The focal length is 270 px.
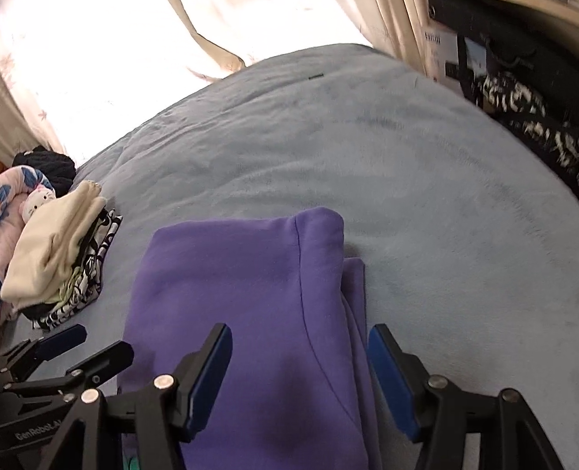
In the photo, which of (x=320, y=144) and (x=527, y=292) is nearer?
(x=527, y=292)

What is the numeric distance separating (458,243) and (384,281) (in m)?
0.096

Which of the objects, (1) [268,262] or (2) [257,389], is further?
(1) [268,262]

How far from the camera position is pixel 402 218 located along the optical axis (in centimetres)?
29.6

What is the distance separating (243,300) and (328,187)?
0.223 m

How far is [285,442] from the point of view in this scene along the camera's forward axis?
0.127 m

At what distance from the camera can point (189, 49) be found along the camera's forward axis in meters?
0.839

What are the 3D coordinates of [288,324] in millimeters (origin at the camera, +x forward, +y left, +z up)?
(186, 1, -64)

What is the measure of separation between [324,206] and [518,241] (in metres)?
0.247

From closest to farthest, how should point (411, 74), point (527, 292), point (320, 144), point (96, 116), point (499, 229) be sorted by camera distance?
point (527, 292) < point (499, 229) < point (320, 144) < point (411, 74) < point (96, 116)

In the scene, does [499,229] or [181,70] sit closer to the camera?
[499,229]

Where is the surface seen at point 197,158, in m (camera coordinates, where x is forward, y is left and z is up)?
(0.548, 0.199, 0.168)

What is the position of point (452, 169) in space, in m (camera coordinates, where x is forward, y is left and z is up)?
(0.311, -0.218, 0.093)

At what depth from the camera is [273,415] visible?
140 millimetres

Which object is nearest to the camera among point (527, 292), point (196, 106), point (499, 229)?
point (527, 292)

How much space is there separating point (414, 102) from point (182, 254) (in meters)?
0.470

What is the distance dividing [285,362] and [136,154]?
0.845 meters

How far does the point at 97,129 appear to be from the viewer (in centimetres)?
99.5

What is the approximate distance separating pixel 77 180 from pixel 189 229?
112.7cm

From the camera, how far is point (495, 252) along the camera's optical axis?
0.227 metres

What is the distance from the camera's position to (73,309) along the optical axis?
412mm

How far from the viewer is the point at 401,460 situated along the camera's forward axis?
5.77 inches

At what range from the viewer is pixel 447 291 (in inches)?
8.91
